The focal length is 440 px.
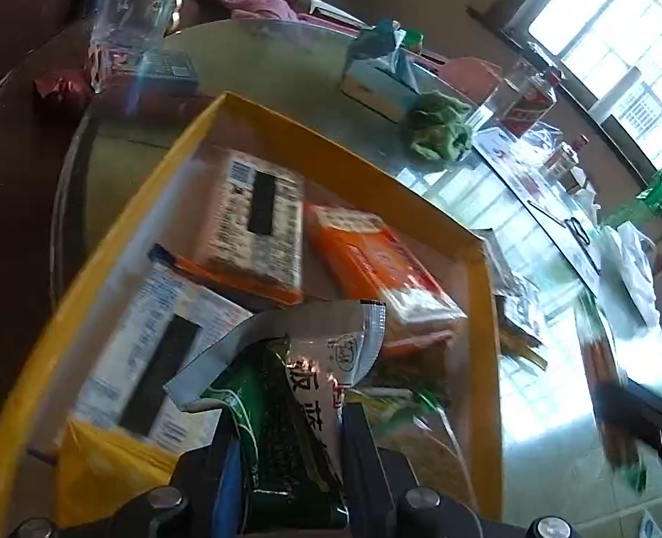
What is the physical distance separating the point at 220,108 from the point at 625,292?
0.791 meters

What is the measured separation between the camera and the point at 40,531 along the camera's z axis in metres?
0.055

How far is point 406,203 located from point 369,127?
17.7 centimetres

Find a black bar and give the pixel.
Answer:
(258, 218)

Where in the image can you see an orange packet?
(378, 261)

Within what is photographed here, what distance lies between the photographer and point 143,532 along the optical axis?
0.196 ft

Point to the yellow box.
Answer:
(356, 161)

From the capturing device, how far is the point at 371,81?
1.503 feet

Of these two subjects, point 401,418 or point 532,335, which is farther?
point 532,335

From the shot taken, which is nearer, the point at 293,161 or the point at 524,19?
the point at 293,161

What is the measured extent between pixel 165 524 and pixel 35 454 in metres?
0.103

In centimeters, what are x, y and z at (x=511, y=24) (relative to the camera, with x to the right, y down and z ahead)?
(72.8, -97.2, 143.8)

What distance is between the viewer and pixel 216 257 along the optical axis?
206 millimetres

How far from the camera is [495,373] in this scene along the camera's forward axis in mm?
255

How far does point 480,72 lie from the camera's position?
0.773 meters

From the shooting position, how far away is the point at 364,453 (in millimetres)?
90

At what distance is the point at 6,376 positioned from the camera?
17.3 cm

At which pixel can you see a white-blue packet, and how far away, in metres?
(164, 361), 0.172 metres

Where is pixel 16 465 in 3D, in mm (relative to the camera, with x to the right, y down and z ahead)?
(-112, 69, 115)

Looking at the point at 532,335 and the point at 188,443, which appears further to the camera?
the point at 532,335

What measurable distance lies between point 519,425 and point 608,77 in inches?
66.28
